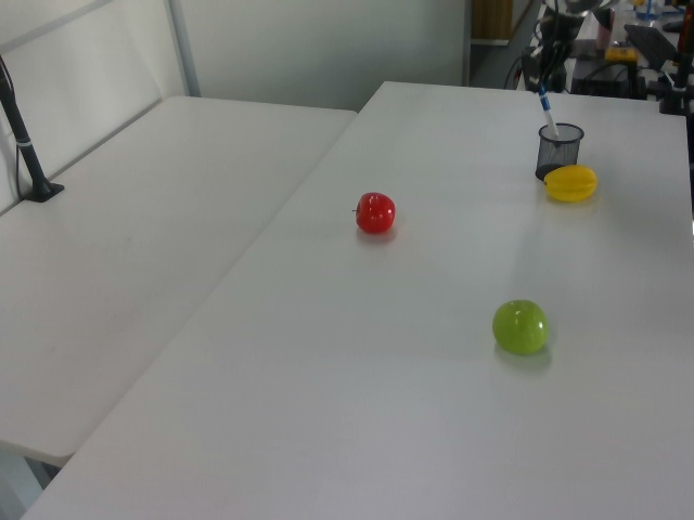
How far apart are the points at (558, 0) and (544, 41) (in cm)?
8.4
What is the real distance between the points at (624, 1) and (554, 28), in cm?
15.6
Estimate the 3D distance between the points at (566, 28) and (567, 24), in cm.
0.9
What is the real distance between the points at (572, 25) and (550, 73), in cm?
12.5
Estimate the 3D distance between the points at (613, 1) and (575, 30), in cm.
16.1
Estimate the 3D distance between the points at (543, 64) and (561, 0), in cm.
14.0
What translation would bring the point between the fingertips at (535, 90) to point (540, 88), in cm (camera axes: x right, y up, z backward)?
1.1, 0.4, 0.1
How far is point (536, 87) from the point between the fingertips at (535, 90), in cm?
2.4
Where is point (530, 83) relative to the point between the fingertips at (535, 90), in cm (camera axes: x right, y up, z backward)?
-1.6, 0.7, 2.5
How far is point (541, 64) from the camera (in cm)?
131.2
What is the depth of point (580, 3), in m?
1.075
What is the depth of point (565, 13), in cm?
121.0
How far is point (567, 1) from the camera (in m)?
1.092
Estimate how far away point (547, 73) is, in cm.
134.8
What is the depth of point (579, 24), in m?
1.236
